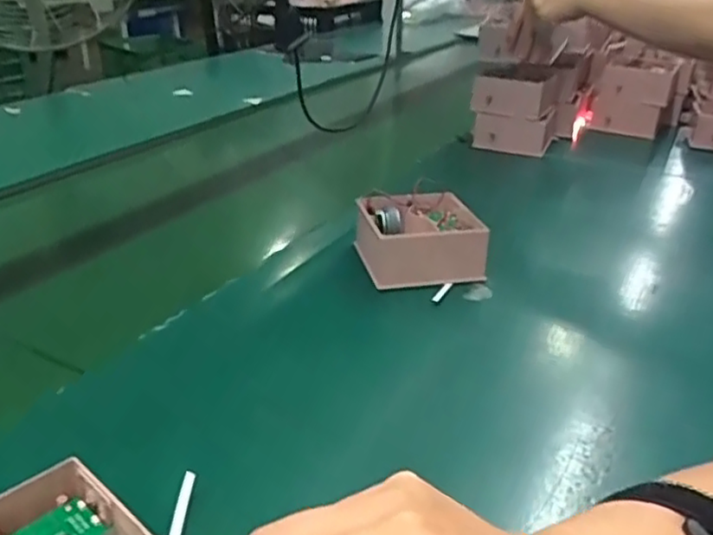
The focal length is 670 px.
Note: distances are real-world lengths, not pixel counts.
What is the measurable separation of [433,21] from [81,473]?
2107mm

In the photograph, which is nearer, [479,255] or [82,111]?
[479,255]

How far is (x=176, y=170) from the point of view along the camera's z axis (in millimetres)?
1861

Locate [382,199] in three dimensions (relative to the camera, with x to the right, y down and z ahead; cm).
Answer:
(2.4, -6.4, 63.7)

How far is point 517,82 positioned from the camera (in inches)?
35.66

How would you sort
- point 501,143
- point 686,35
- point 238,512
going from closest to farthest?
point 238,512 → point 686,35 → point 501,143

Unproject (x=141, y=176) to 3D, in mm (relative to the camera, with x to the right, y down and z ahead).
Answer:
(-582, -247, 1826)

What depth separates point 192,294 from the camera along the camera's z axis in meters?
0.568

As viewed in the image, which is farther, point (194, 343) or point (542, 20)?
point (542, 20)

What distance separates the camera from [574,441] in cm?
42.2

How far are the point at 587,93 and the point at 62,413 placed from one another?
36.71 inches

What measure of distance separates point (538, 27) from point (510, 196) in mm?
222

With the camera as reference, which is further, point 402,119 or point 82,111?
point 402,119

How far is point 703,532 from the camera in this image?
0.765 feet

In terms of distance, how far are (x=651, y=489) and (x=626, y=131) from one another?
906 mm

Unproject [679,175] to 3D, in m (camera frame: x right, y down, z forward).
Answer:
(0.416, -0.119, 0.869)

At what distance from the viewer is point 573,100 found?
3.504 ft

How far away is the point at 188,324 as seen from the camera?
549 millimetres

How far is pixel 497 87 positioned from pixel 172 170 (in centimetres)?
116.7

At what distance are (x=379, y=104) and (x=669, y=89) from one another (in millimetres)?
795

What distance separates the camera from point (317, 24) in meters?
2.080

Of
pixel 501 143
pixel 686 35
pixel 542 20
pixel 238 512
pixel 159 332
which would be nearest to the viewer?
pixel 159 332

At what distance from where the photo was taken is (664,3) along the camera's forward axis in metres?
0.731
